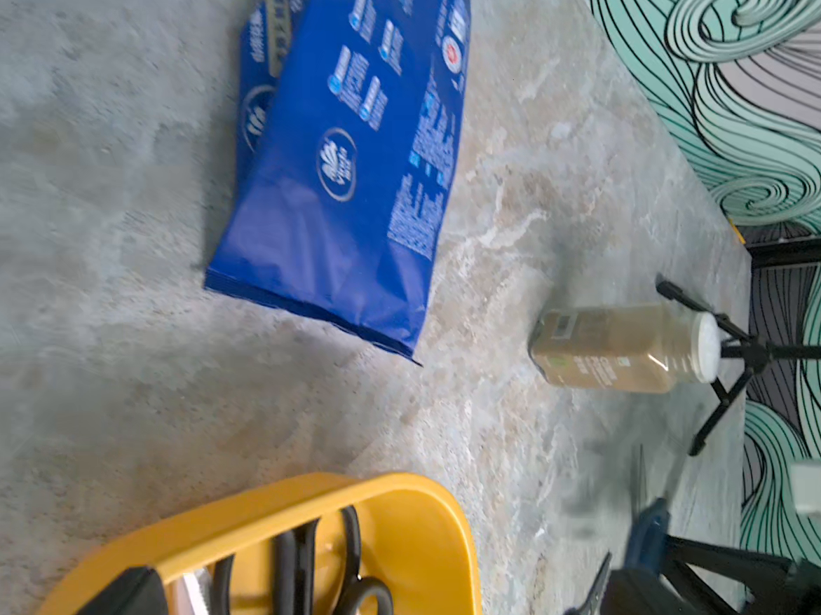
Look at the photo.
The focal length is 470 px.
> What is the current distance between the fingertips and the yellow plastic tray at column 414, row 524? A rough figure will do.
0.12 metres.
> What is the current distance between the fingertips and the blue wipes pack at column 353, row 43? A rough figure will do.
0.19 metres.
